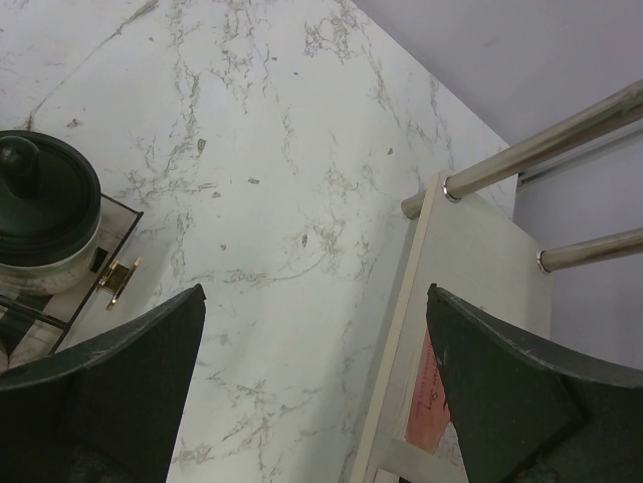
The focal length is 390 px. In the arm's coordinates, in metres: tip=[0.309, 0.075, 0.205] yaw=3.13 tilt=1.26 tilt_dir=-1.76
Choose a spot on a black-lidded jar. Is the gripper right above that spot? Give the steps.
Black-lidded jar: pixel (50, 186)
Spot straight below the gripper: (195, 343)
Offset right in the picture ~ -0.101 m
Offset up in the picture ~ 0.056 m
Picture right, in the arm's axes = (cos(yaw), sin(yaw)) = (cos(3.13), sin(3.13)) = (-1.000, 0.012)
Picture up, in the arm's axes = (-sin(yaw), cos(yaw)) = (-0.012, -1.000)
Move = offset right * picture right + offset up * picture up = -0.101 * (-1.000, 0.012) + 0.056 * (-0.012, -1.000) = (0.100, -0.057) m
New position = tip + move = (0.309, 0.075) + (0.100, -0.057) = (0.409, 0.018) m
Length of the move = sqrt(0.100**2 + (-0.057)**2) = 0.115 m
Lined up (within 0.02 m)? 0.115 >= 0.02, so no
